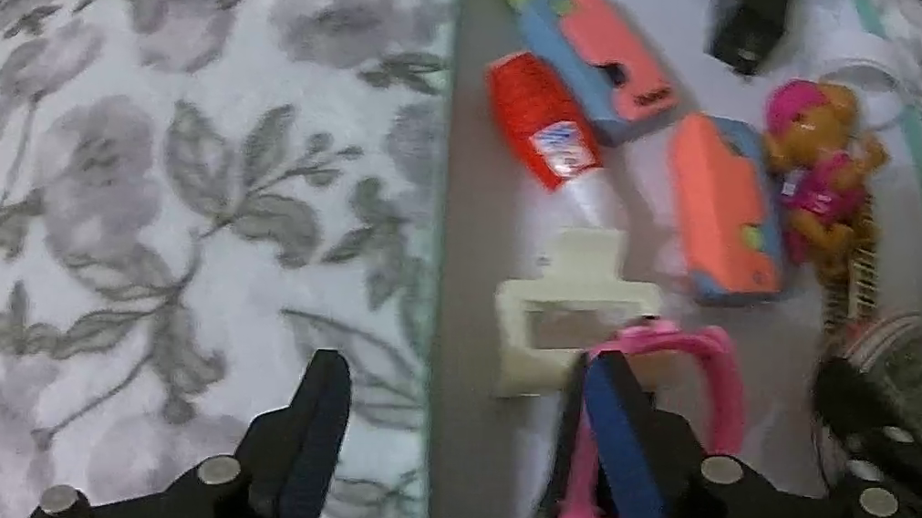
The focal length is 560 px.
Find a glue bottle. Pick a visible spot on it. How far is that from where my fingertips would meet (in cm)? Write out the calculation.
Where the fingertips would meet: pixel (463, 367), depth ≈ 13.1 cm
Glue bottle: pixel (540, 119), depth ≈ 18.9 cm
Forward = object depth − fingertip depth = 18.9 − 13.1 = 5.8 cm
Right of the fingertips ≈ 2.6 cm
Down from the fingertips ≈ -7.0 cm
Total distance = √(forward² + right² + down²) = √(5.8² + 2.6² + (-7.0)²) = 9.5 cm
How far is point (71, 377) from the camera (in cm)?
15.9
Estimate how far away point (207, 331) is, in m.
0.17
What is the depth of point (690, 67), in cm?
23.2
